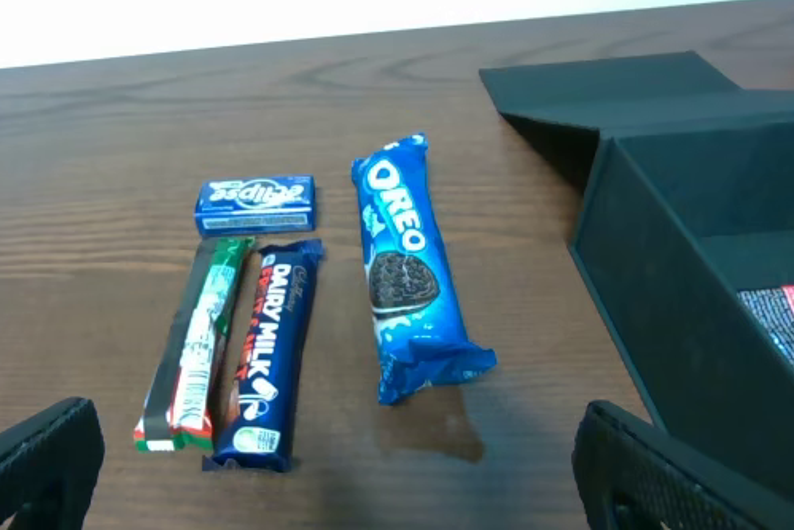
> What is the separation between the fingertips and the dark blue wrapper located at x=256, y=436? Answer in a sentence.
The dark blue wrapper located at x=256, y=436 sits 14.3 cm from the gripper's fingertips.
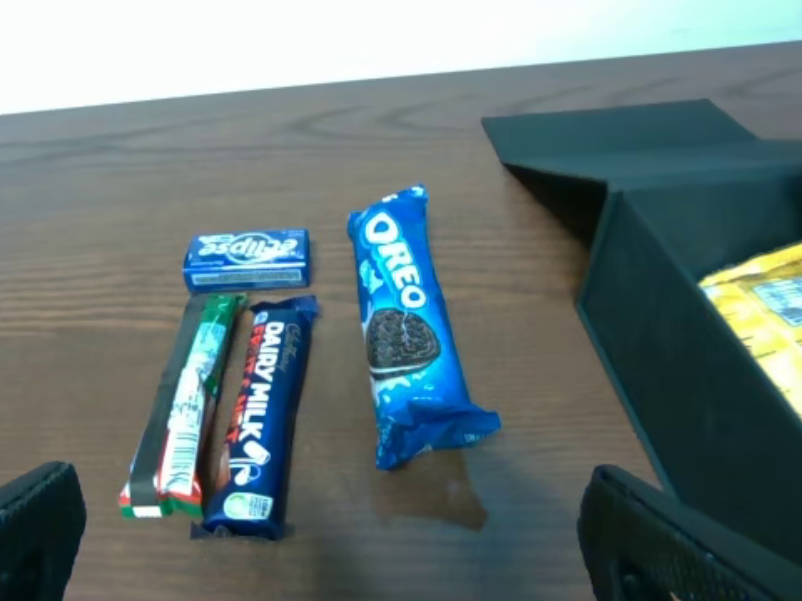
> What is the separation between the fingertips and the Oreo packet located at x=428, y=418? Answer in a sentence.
The Oreo packet located at x=428, y=418 sits 14.2 cm from the gripper's fingertips.
